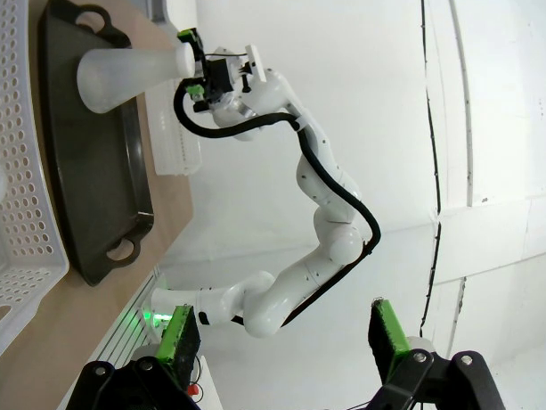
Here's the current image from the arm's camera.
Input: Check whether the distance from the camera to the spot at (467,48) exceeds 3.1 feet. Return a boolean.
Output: true
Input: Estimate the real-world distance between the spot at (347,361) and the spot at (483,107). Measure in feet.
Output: approximately 5.8 feet
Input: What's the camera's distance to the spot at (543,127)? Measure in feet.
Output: approximately 4.9 feet
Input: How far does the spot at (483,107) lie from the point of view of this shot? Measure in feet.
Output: approximately 4.8 feet
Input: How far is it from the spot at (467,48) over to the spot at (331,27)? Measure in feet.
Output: approximately 2.5 feet
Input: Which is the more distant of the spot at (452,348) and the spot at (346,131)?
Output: the spot at (452,348)
